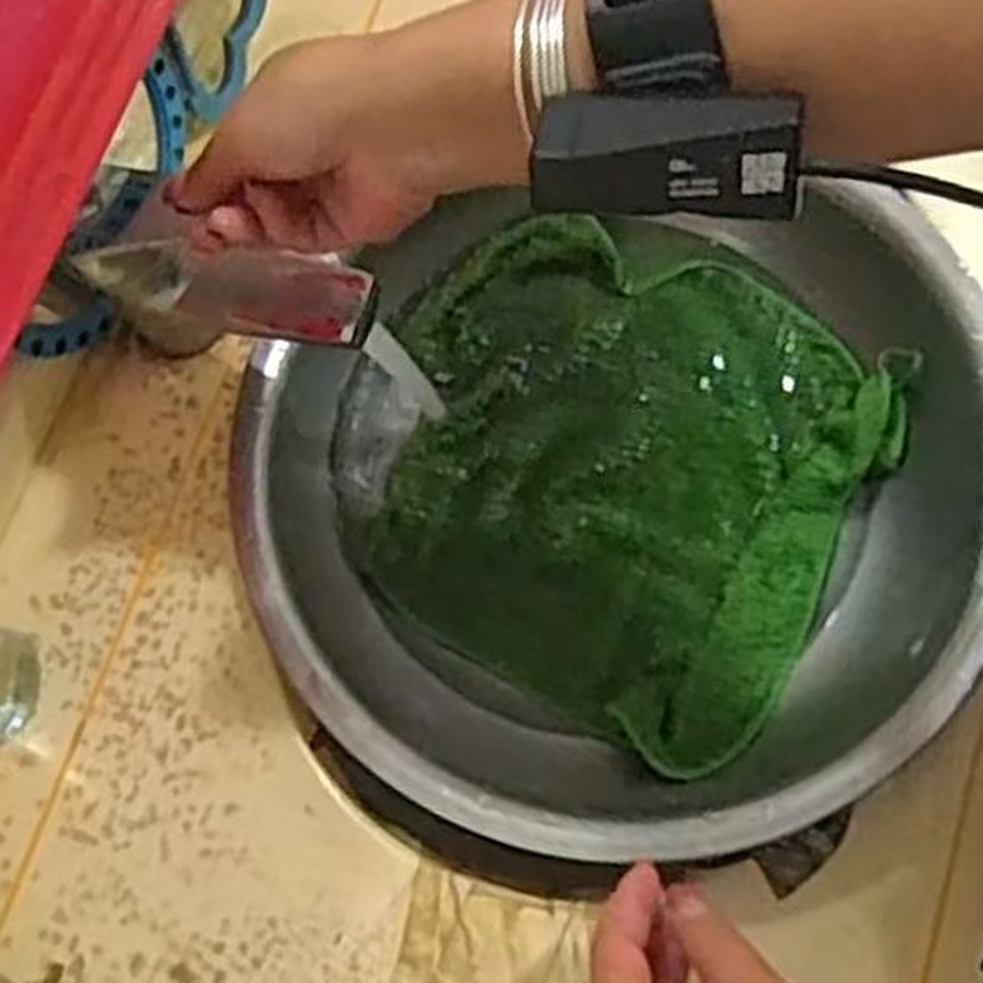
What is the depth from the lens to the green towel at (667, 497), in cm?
64.6
